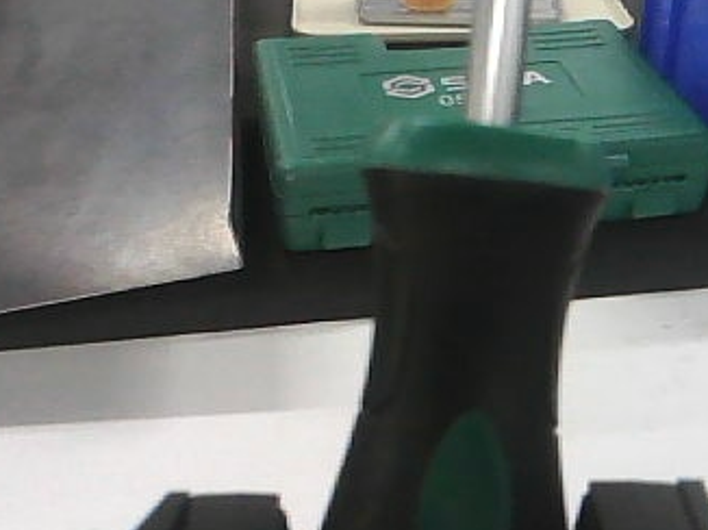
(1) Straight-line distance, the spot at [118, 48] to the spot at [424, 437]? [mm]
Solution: 1044
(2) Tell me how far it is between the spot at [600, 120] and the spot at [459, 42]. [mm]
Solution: 362
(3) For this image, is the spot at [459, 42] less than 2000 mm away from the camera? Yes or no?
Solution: yes
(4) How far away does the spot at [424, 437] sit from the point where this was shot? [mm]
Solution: 102
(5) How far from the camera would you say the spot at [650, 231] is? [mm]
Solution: 838
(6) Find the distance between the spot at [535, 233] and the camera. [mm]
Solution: 100
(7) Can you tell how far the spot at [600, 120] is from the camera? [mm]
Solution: 826
